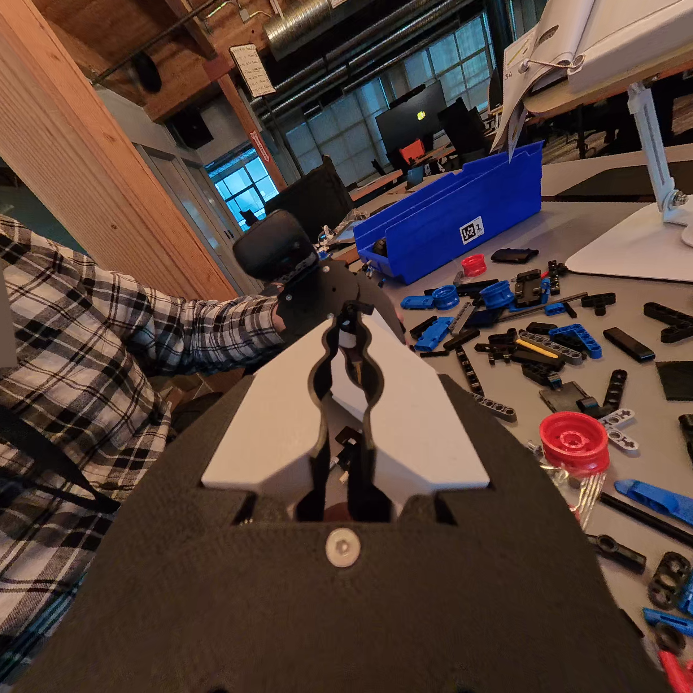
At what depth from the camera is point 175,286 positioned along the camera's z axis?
2.292ft

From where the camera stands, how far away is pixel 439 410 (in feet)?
0.268

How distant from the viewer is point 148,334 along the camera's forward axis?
38.8cm

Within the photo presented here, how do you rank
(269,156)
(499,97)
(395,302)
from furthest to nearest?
(269,156), (499,97), (395,302)

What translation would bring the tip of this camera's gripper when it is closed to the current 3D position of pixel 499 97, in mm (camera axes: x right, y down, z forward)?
(1308, -2113, 2330)

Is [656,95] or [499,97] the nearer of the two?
[656,95]

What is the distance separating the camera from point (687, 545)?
0.410ft

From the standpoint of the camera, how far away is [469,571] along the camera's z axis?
0.047m

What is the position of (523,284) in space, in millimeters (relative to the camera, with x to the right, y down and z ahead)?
(197, -69, 324)

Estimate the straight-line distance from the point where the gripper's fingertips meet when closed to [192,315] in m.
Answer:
0.353

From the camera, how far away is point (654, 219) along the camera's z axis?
0.320m

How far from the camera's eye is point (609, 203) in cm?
40.7

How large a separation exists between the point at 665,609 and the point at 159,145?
221.76 inches

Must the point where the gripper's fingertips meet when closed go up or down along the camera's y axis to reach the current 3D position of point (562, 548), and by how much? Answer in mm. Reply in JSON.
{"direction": "down", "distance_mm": 52}

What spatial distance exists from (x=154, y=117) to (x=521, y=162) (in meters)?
5.737

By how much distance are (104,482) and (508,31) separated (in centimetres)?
132.9

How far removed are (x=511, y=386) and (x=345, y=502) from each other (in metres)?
0.159

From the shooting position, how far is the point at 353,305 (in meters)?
0.240

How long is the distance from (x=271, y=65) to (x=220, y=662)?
6.290m

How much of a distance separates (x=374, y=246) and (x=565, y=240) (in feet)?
1.101

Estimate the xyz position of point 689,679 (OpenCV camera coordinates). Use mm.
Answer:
(117, 113, 99)

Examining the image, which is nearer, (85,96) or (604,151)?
(85,96)

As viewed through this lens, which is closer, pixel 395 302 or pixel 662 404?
pixel 662 404

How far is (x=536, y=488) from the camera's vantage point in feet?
0.206

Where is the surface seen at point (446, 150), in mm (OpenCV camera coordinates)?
(1368, -2690, 3986)

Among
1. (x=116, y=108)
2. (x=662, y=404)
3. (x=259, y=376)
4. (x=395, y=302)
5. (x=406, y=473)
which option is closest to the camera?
(x=406, y=473)

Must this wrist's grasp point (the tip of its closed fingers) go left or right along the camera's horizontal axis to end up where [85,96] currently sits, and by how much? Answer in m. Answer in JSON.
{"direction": "left", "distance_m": 0.545}
